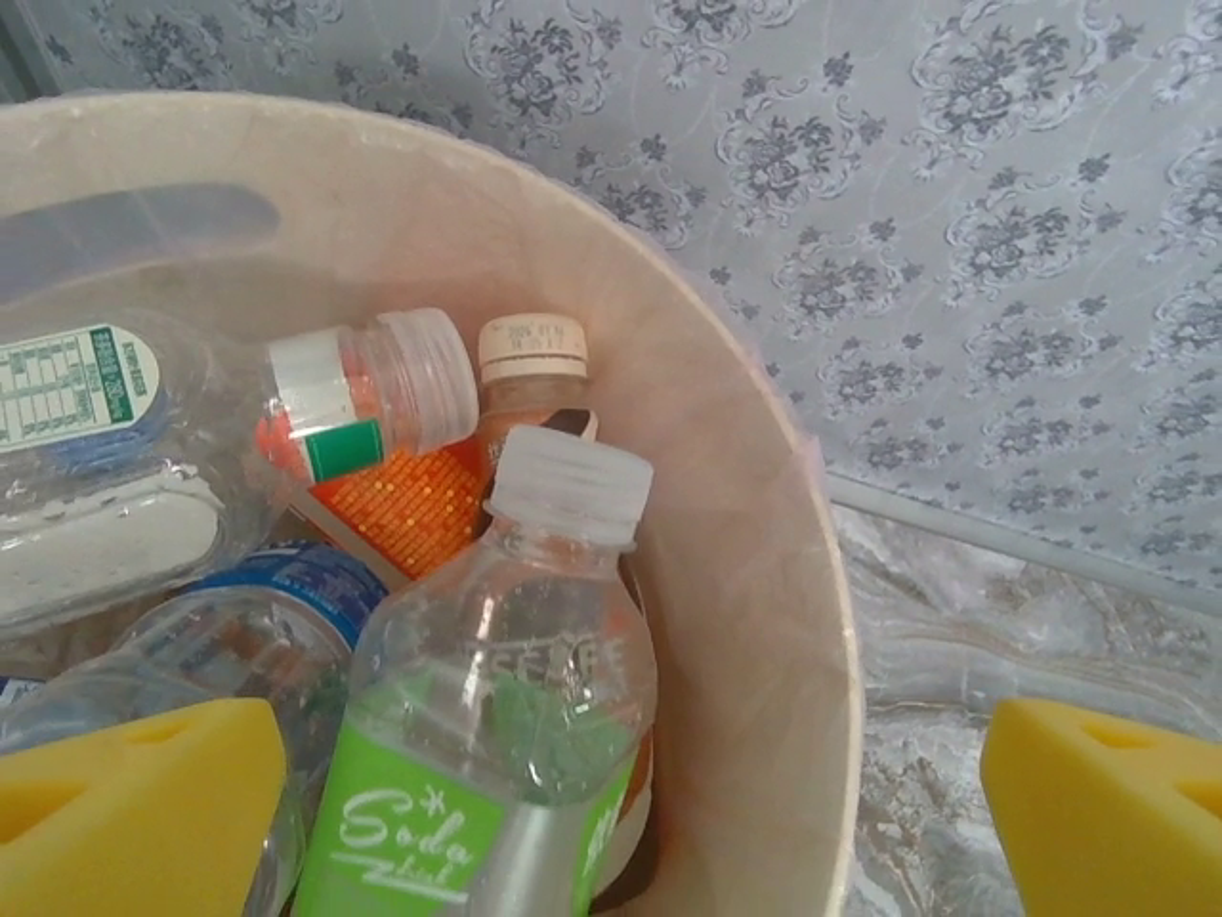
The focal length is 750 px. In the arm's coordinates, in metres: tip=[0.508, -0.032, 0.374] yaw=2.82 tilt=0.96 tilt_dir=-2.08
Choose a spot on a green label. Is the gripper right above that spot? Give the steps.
Green label: pixel (405, 835)
Going straight down, the gripper lands at: (553, 780)
Gap right in the picture ≈ -0.026 m
Gap up in the picture ≈ -0.010 m
Picture right, in the arm's axes = (cos(yaw), sin(yaw)) = (cos(2.82), sin(2.82)) = (-0.949, 0.316)
Picture up, in the arm's axes = (-sin(yaw), cos(yaw)) = (-0.316, -0.949)
Move = gap right · picture right + gap up · picture up = -0.026 · (-0.949, 0.316) + (-0.010) · (-0.316, -0.949) = (0.028, 0.001) m
New position = tip + move = (0.508, -0.032) + (0.028, 0.001) = (0.536, -0.031) m
Distance to move = √(0.028² + 0.001²) = 0.028 m
Lined up (within 0.02 m)? 0.028 ≥ 0.02, so no
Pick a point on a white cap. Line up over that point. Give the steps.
White cap: pixel (440, 373)
Going straight down, the gripper lands at: (553, 780)
Gap right in the picture ≈ -0.032 m
Gap up in the picture ≈ 0.109 m
Picture right, in the arm's axes = (cos(yaw), sin(yaw)) = (cos(2.82), sin(2.82)) = (-0.949, 0.316)
Picture up, in the arm's axes = (-sin(yaw), cos(yaw)) = (-0.316, -0.949)
Move = gap right · picture right + gap up · picture up = -0.032 · (-0.949, 0.316) + 0.109 · (-0.316, -0.949) = (-0.004, -0.114) m
New position = tip + move = (0.508, -0.032) + (-0.004, -0.114) = (0.504, -0.146) m
Distance to move = √((-0.004)² + (-0.114)²) = 0.114 m
Lined up already (within 0.02 m)? 0.114 ≥ 0.02, so no
